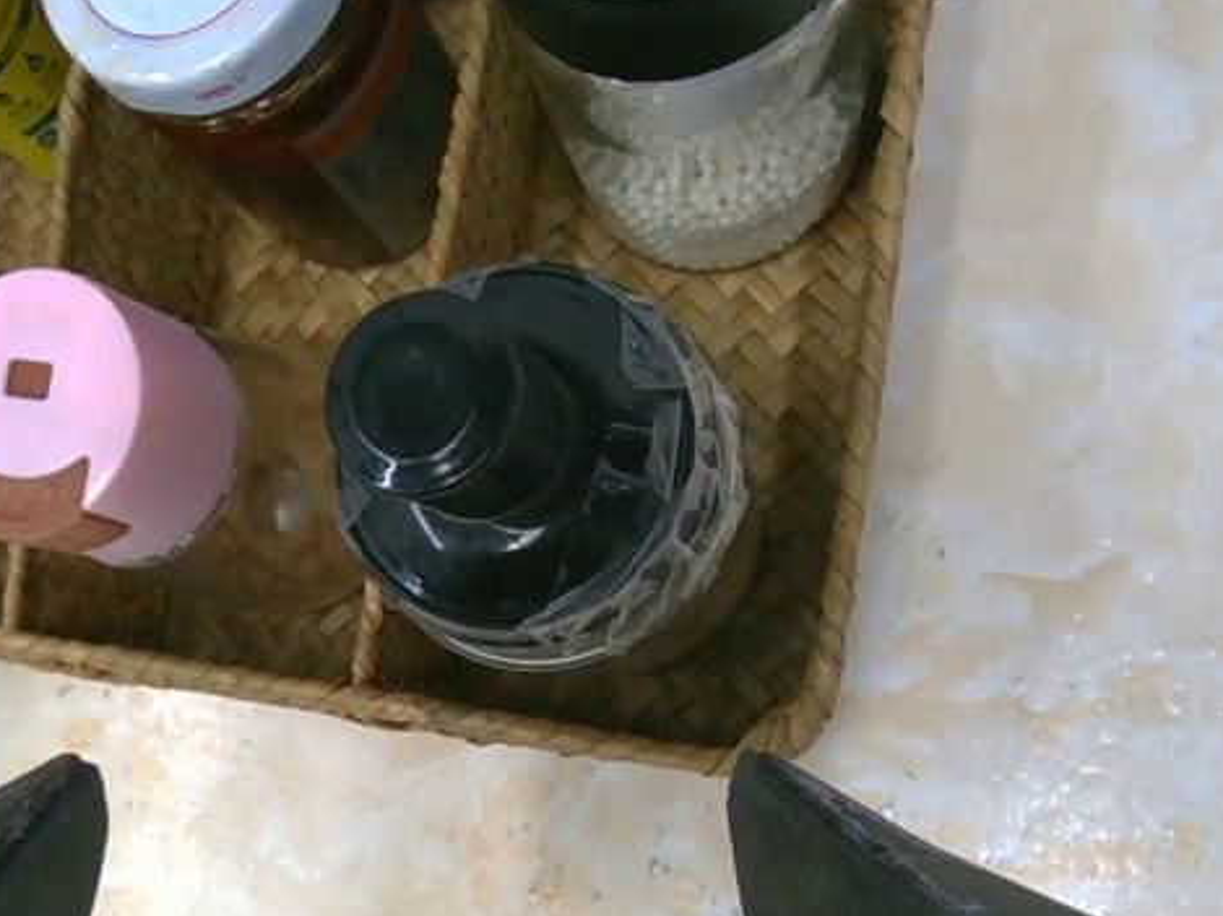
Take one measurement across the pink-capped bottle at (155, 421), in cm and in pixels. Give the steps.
True span: about 4.5 cm
Edges: (114, 566), (183, 323)
Span in pixels = sqrt((183 - 114)^2 + (566 - 323)^2) = 253 px
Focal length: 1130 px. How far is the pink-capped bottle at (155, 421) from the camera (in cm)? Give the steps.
Distance = focal length * true span / span in pixels = 1130 * 4.5 / 253 = 20.1 cm
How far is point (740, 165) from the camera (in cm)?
21.7
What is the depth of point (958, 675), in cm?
24.3
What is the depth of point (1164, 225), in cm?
23.8
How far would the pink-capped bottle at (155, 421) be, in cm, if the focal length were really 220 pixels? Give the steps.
Distance = focal length * true span / span in pixels = 220 * 4.5 / 253 = 3.9 cm
